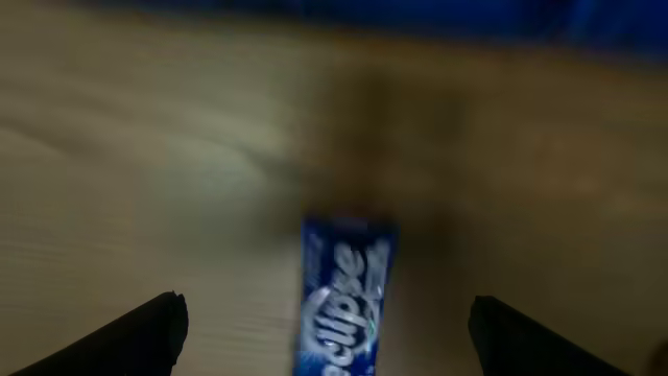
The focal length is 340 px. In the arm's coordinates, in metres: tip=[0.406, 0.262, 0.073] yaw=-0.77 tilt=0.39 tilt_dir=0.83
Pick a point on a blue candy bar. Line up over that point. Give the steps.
Blue candy bar: at (344, 307)
Going straight down, the gripper lands at: (335, 245)
Offset right in the image ≈ 0.005 m
Offset up in the image ≈ -0.028 m
Image right, in the arm's axes = (cos(yaw), sin(yaw)) = (cos(-0.77), sin(-0.77)) = (0.718, -0.696)
Image up, in the arm's axes = (-sin(yaw), cos(yaw)) = (0.696, 0.718)
Move = offset right · image right + offset up · image up = 0.005 · (0.718, -0.696) + (-0.028) · (0.696, 0.718) = (-0.016, -0.024) m
New position = tip + move = (0.406, 0.262) + (-0.016, -0.024) = (0.390, 0.238) m
Length of the move = √((-0.016)² + (-0.024)²) = 0.029 m
Lined up already (within 0.02 m)? 0.029 ≥ 0.02, so no
